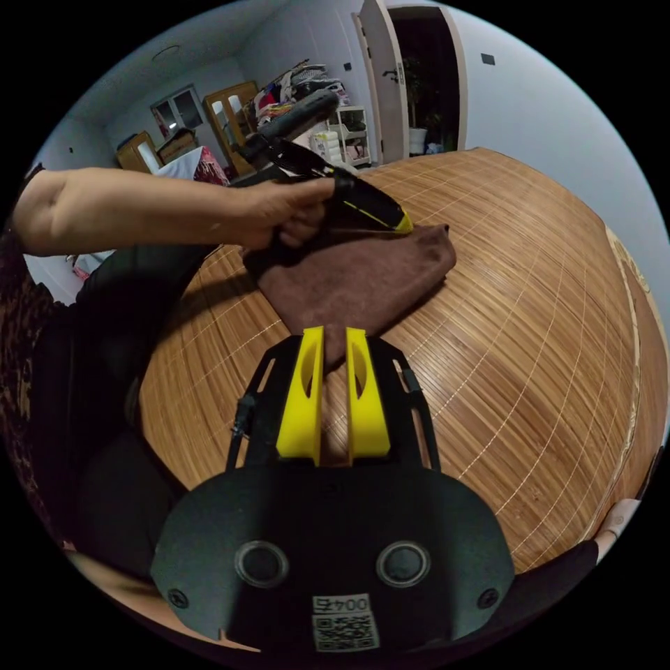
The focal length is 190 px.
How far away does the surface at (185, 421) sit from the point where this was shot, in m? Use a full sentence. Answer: The distance from the camera to the surface at (185, 421) is 0.220 m.
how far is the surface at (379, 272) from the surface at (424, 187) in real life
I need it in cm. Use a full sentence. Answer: The surface at (379, 272) lies at a distance from the surface at (424, 187) of about 37.5 cm.
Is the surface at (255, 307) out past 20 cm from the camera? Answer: Yep
